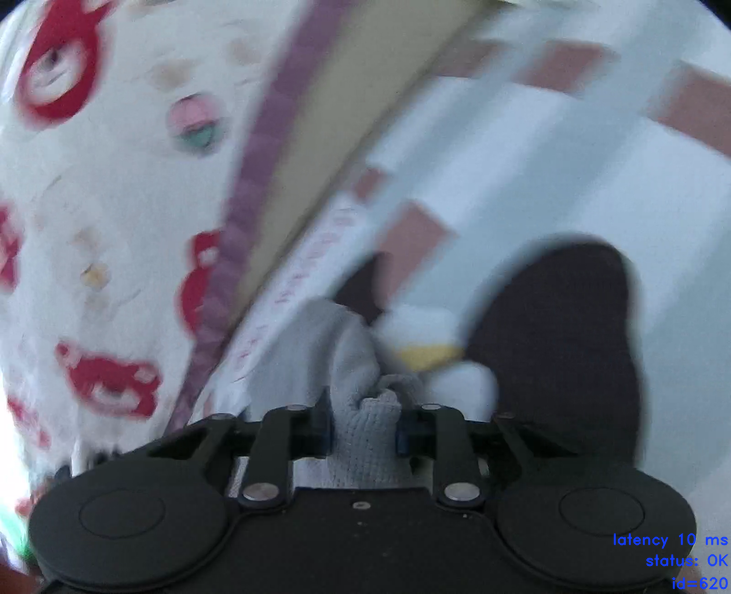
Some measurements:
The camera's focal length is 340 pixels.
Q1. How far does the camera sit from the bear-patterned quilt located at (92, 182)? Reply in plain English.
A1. Around 31.9 cm.

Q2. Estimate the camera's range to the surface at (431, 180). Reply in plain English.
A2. 24.2 cm, roughly.

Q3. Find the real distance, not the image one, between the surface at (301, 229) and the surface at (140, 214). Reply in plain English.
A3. Just about 22.7 cm.

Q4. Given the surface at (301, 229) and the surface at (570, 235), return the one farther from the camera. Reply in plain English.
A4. The surface at (301, 229) is more distant.

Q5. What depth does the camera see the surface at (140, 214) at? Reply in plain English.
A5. About 36.9 cm.

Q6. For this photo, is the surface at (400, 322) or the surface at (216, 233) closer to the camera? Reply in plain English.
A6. The surface at (400, 322) is nearer the lens.

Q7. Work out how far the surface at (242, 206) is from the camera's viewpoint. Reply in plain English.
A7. Looks like 40.3 cm.

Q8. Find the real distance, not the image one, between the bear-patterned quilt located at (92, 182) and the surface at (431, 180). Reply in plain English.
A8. About 42.5 cm.

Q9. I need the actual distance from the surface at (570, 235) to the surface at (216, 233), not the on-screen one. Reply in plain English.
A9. Close to 40.9 cm.

